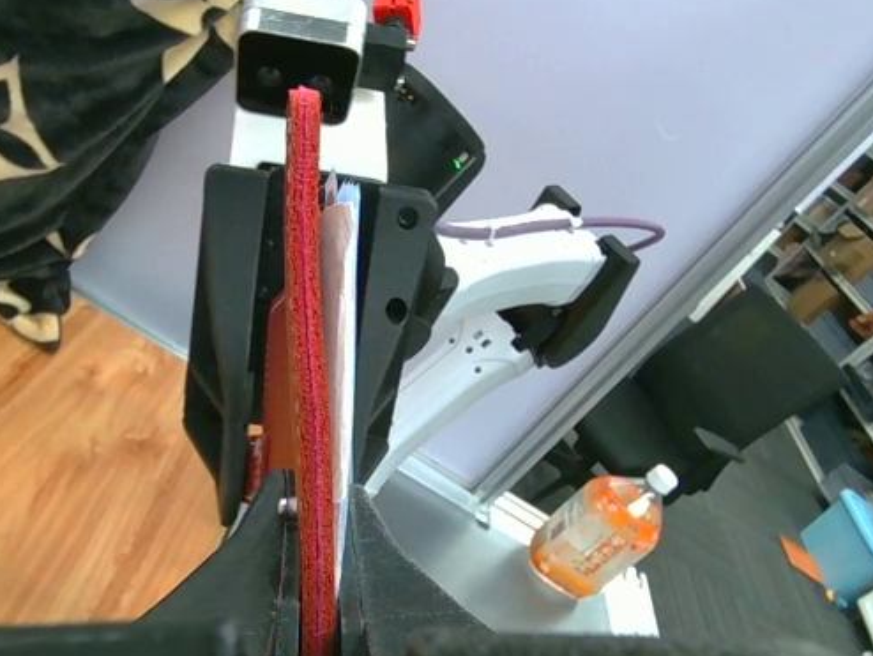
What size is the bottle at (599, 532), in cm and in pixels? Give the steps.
Real span ~ 20.4 cm
Edges: (544, 579), (672, 472)
Span in the image = sqrt((672 - 544)**2 + (579 - 472)**2) = 167 px
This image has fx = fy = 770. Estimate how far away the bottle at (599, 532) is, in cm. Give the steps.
Distance = focal length * real span / span in the image = 770 * 20.4 / 167 = 94.1 cm
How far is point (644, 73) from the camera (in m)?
0.73
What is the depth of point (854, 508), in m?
3.73
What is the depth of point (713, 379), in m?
2.59
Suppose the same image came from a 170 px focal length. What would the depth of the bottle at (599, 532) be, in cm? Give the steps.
Distance = focal length * real span / span in the image = 170 * 20.4 / 167 = 20.8 cm
